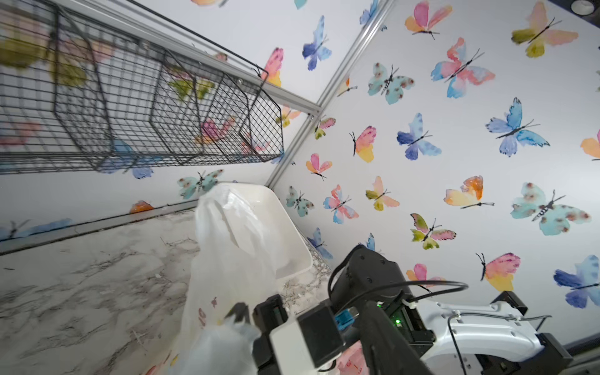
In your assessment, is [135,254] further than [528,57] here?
No

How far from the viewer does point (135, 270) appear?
1.463 feet

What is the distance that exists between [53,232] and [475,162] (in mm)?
1044

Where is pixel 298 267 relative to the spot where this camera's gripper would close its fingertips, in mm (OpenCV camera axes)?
(-15, 190, 607)

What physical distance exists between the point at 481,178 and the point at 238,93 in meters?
0.72

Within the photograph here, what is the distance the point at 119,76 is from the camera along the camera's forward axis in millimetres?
330

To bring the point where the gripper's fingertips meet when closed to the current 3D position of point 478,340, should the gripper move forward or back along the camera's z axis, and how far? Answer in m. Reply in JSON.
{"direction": "forward", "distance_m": 0.178}

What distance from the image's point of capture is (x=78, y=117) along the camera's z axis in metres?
0.33

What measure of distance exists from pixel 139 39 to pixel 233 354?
38.6cm

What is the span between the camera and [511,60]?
1.839 ft

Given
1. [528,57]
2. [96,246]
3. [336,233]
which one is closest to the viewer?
[96,246]

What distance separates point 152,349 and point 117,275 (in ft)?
0.51

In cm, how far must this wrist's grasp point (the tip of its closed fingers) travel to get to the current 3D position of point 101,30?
38.5

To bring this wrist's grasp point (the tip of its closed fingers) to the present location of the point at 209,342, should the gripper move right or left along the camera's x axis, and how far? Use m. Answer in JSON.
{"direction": "left", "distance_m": 0.045}

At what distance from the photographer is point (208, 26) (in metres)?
0.37

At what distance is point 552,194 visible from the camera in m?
0.56

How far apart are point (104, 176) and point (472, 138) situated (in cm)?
94.1

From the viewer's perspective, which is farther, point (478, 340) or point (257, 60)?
point (257, 60)

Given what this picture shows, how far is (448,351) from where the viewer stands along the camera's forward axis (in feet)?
0.86

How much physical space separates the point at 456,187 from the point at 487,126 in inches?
7.08

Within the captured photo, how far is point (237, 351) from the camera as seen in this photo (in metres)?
0.08

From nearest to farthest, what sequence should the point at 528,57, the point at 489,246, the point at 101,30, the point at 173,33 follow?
the point at 101,30
the point at 173,33
the point at 528,57
the point at 489,246

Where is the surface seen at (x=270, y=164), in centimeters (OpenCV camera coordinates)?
(-13.8, -10.7, 91.5)

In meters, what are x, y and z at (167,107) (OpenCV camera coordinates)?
(-0.268, -0.156, 0.415)

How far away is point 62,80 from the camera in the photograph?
0.954 feet

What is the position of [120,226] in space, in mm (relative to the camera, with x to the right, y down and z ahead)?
(-423, 77, 486)

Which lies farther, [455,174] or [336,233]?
[336,233]
